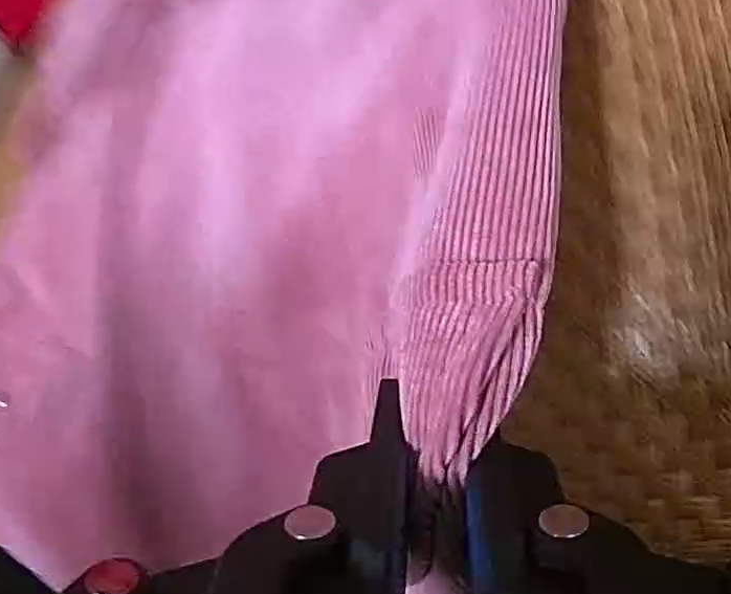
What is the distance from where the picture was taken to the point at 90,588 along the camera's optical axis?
0.072 metres

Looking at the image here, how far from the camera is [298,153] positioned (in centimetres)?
23.1

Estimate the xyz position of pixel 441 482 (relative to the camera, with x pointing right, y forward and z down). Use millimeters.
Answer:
(12, 102, 31)

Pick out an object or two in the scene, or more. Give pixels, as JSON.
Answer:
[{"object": "ribbed cuff", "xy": [466, 356]}]

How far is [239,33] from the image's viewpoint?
27.9 cm

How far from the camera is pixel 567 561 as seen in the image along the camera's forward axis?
0.074m

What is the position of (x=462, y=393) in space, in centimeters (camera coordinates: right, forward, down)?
(1.6, 10.6, 1.6)

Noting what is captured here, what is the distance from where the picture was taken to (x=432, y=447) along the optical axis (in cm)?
10.4

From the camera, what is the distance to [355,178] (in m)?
0.211

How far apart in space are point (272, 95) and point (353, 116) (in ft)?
0.160

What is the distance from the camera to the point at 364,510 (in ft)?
0.294

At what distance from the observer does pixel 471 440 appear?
103 millimetres
